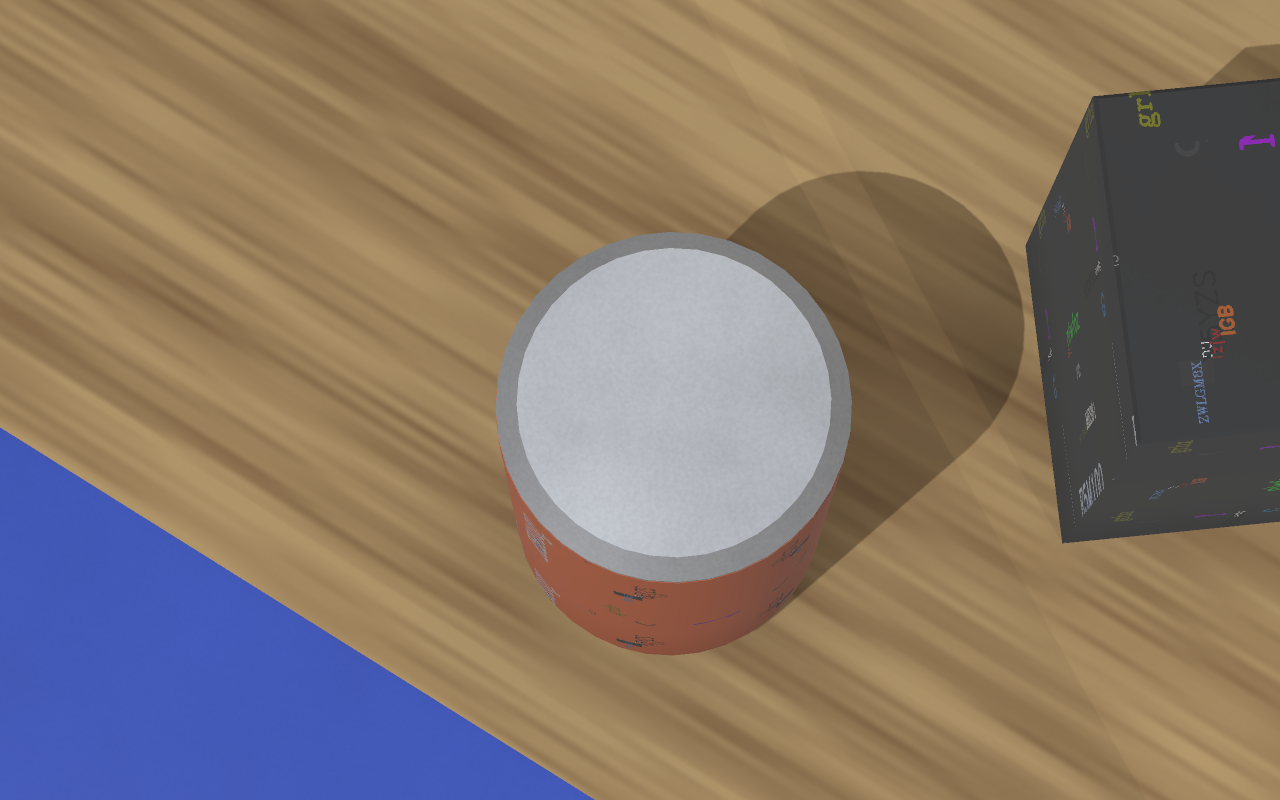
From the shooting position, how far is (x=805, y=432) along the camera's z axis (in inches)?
26.59

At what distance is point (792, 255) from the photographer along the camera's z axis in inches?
31.76

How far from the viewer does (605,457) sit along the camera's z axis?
0.67 m

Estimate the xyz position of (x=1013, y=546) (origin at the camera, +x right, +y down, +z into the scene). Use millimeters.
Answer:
(81, 32, 795)

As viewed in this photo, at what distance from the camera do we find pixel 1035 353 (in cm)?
80.3

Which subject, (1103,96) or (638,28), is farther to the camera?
(638,28)

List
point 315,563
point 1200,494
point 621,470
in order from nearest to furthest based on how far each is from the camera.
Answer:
point 621,470, point 1200,494, point 315,563

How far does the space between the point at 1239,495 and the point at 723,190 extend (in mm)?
137

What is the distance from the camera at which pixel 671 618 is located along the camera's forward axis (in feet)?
2.38

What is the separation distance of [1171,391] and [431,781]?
0.20 m

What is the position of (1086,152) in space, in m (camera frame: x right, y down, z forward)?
(0.085, -0.047, 0.701)

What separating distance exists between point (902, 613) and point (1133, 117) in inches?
5.91

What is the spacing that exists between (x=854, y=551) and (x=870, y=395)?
0.113 feet

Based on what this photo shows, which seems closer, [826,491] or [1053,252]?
[826,491]

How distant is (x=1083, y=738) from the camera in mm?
787

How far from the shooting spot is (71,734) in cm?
78.8

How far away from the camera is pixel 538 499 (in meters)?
0.68
